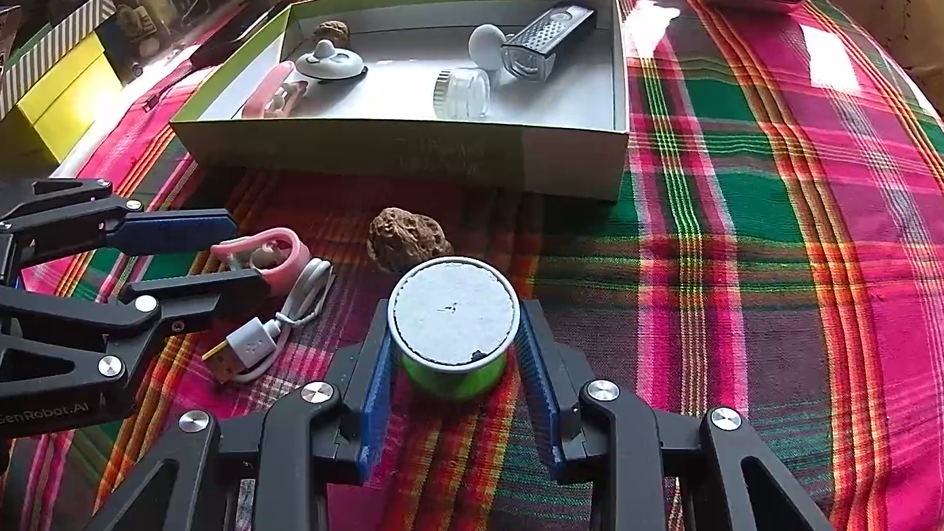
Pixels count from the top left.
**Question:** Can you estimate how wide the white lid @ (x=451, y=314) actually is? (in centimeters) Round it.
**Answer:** 3 centimeters

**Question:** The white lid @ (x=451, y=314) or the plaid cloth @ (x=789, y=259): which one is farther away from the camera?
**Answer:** The plaid cloth, by depth.

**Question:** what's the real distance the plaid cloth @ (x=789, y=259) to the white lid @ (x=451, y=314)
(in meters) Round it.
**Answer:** Close to 0.13 meters.

